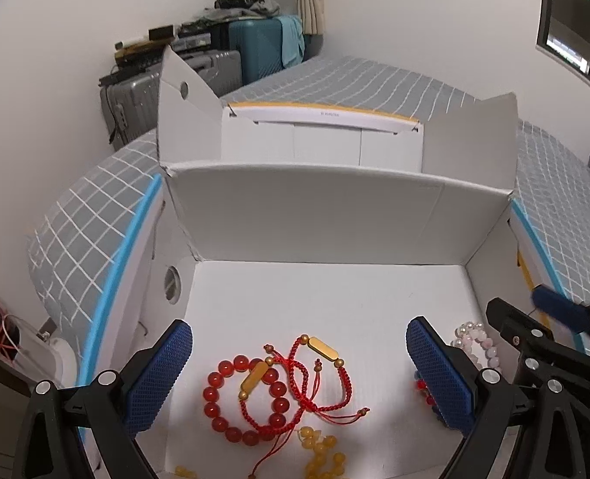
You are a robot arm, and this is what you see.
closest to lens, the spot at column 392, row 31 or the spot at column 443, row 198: The spot at column 443, row 198.
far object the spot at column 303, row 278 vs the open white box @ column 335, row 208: The spot at column 303, row 278.
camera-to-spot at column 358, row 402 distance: 19.0 cm.
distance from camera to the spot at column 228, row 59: 72.1 cm.
